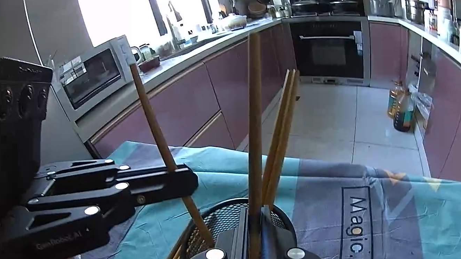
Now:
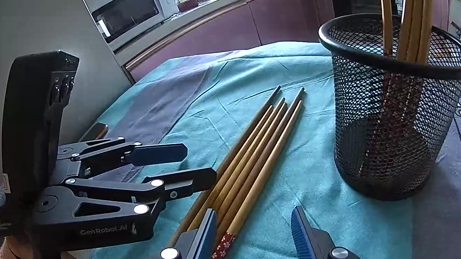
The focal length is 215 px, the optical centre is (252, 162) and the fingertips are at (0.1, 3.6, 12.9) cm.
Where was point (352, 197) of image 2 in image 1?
out of view
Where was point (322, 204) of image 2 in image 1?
out of view
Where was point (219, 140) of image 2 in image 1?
[155, 256]
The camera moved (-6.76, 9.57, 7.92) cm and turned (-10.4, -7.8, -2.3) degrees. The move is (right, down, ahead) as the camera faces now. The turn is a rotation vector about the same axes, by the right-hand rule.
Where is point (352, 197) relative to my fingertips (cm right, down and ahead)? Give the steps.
Match in image 1: out of view, so can't triangulate
Depth by eye ≈ 13.0 cm
Right of the camera ≈ 6.7 cm
Down from the camera ≈ 2.3 cm
From the fingertips = (right, down, depth) - fingertips = (6.7, 2.3, 13.0) - (0.1, 3.6, 12.9) = (6.6, -1.3, 0.1) cm
Between the fingers? no
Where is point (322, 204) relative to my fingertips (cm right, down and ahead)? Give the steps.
Match in image 1: out of view, so can't triangulate
Depth by eye ≈ 13.4 cm
Right of the camera ≈ 4.6 cm
Down from the camera ≈ 2.8 cm
From the fingertips = (right, down, depth) - fingertips = (4.6, 2.8, 13.4) - (0.1, 3.6, 12.9) = (4.5, -0.8, 0.5) cm
Between the fingers? maybe
